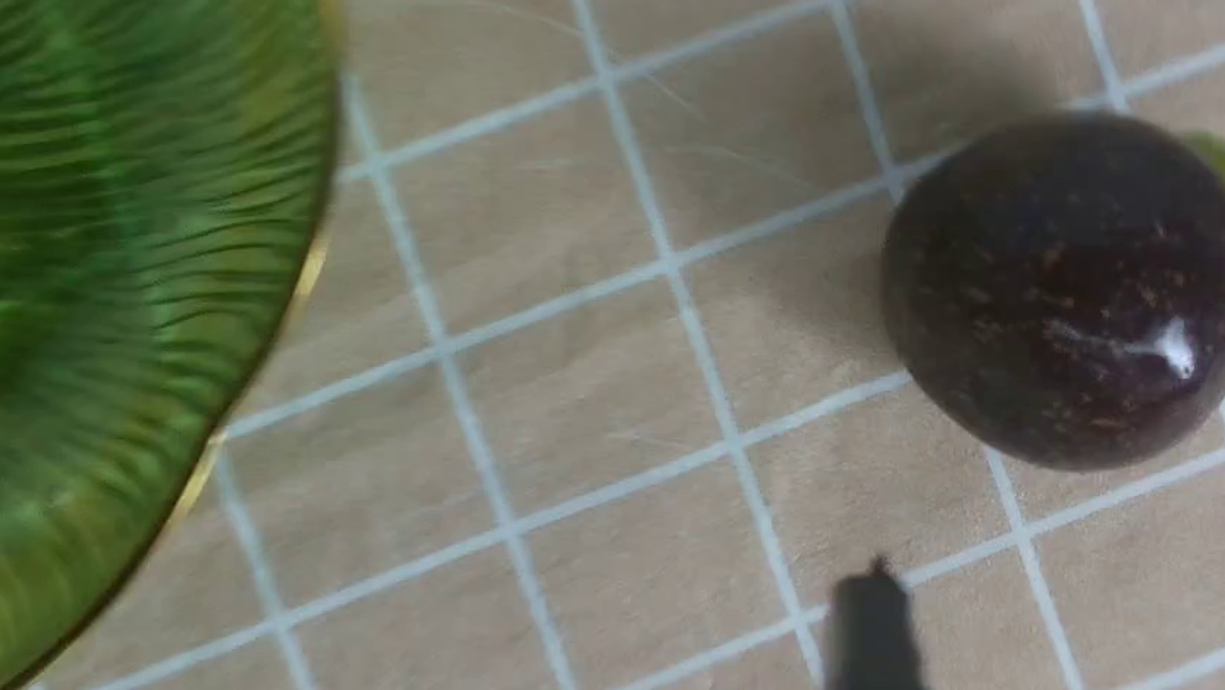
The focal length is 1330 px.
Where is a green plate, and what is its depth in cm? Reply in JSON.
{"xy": [131, 171], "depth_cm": 27.1}
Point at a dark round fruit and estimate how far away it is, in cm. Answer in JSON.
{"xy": [1073, 289], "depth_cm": 22.8}
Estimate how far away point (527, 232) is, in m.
0.287
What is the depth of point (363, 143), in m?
0.285
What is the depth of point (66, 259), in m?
0.273
